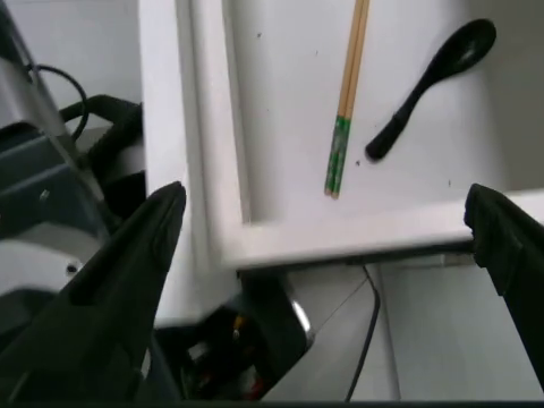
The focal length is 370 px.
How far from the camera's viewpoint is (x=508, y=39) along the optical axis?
338 mm

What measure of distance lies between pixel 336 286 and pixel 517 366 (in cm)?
23.1

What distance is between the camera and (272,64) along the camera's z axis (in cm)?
35.6

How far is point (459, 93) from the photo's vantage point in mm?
334

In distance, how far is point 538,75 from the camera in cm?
32.6

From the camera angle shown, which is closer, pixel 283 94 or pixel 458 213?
pixel 458 213

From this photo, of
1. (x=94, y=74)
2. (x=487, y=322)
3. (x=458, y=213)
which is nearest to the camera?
(x=458, y=213)

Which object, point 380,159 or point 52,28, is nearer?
point 380,159

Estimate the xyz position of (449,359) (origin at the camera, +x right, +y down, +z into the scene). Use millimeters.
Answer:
(176, 155, 350)

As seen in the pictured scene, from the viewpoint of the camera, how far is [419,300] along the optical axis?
1.345 feet

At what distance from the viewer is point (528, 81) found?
0.327 m

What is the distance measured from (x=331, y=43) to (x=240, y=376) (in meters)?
0.423

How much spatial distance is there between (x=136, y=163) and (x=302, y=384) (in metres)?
0.341

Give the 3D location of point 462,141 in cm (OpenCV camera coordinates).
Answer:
(17.7, -5.8, 32.7)

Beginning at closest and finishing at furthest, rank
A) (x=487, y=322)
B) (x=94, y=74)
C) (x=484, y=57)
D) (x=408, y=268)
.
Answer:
(x=487, y=322) < (x=484, y=57) < (x=408, y=268) < (x=94, y=74)

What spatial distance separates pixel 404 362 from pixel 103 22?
2.805ft

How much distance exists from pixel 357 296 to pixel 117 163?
0.350m

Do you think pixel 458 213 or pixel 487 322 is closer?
pixel 458 213

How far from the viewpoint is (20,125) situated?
0.240 meters

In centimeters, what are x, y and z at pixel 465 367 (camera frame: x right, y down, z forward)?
(17.7, 15.0, 32.2)

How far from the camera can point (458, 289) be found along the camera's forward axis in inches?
12.67

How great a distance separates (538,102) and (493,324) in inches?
8.31

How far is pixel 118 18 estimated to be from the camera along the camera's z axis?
31.13 inches
